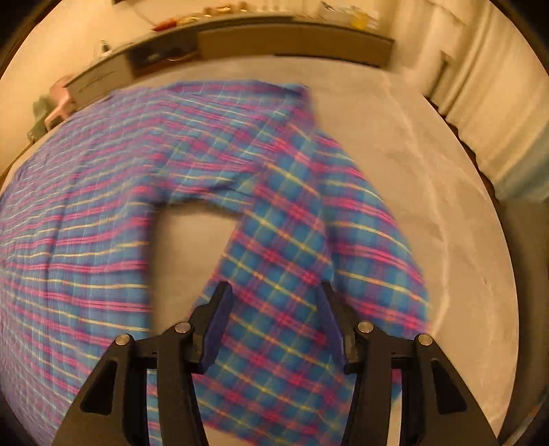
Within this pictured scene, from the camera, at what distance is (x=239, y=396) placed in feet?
0.300

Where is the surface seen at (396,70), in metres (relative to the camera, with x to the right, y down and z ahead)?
(0.233, -0.311, 0.264)

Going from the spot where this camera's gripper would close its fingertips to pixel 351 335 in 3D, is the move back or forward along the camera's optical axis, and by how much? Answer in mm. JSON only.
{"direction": "back", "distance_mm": 58}

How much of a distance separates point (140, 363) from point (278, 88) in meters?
0.249

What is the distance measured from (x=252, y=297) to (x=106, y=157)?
0.678 ft

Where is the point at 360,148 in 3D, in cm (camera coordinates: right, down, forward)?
(7.2, -7.1, 15.9)

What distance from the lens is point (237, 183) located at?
14.1cm

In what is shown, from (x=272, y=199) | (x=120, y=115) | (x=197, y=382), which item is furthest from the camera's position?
(x=120, y=115)

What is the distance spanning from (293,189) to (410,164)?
0.116 meters

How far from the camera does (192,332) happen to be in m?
0.071

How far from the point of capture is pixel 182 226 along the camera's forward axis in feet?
0.431

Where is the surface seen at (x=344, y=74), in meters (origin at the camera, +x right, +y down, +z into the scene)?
(0.099, -0.225, 0.228)

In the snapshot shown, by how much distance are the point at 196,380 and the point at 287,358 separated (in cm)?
5.5

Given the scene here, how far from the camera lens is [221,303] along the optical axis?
9.2 cm

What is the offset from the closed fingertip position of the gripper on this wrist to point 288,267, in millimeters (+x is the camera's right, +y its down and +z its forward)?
(6, -16, -9)

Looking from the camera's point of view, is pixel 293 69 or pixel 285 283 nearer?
pixel 285 283

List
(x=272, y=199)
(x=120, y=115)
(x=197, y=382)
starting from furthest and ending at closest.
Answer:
(x=120, y=115) > (x=272, y=199) > (x=197, y=382)

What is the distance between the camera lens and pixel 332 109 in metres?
0.184

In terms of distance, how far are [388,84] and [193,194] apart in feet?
1.037

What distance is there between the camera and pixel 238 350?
0.103 m

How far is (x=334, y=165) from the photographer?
0.478 ft

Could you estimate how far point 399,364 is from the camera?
0.198ft

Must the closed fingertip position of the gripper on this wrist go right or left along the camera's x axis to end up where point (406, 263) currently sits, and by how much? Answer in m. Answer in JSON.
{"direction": "right", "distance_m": 0.077}

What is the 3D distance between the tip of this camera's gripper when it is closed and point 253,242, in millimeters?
34

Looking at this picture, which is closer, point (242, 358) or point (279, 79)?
point (242, 358)

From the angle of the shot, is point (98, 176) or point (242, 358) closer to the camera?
point (242, 358)

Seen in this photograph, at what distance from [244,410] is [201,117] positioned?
0.238 meters
